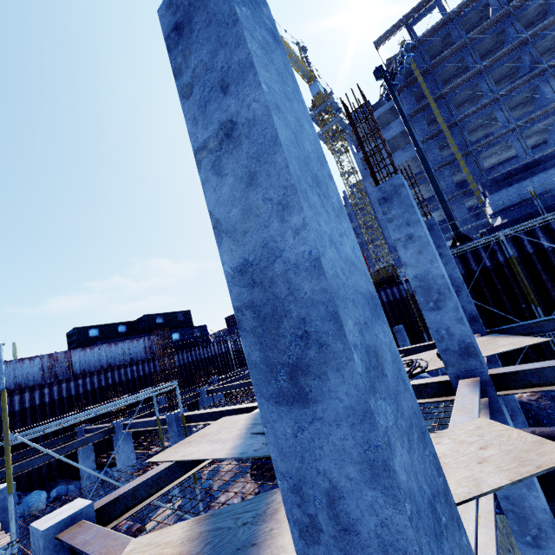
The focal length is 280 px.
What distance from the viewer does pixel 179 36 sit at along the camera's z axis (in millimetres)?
1880

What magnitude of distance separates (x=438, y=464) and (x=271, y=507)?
2.18 metres

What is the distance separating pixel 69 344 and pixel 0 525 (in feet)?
88.9

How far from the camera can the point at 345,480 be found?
1.17 m

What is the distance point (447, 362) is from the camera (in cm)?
523

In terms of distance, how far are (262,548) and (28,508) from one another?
1950 cm

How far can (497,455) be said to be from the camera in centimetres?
262

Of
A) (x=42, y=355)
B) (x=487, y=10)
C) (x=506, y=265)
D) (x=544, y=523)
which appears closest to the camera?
(x=544, y=523)

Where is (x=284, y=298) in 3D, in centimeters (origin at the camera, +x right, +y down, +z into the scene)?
(3, 10, 136)

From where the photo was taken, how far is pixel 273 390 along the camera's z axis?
1395 millimetres

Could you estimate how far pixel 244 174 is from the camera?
152cm

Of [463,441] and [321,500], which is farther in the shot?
[463,441]

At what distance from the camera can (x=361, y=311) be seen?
4.56 feet

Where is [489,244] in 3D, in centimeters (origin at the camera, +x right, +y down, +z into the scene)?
(950, -146, 1244)

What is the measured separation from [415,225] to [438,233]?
5.03 metres

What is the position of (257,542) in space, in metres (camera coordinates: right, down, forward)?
(-0.17, 2.31, 2.42)

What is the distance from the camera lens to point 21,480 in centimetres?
1670

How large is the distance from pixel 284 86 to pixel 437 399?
19.9ft

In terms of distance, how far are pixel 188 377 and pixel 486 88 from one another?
4534 cm

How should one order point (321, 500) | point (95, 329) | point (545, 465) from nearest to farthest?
point (321, 500) → point (545, 465) → point (95, 329)

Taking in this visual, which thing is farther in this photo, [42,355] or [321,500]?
[42,355]

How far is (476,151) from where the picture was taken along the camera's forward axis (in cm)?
3189

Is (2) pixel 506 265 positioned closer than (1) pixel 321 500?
No
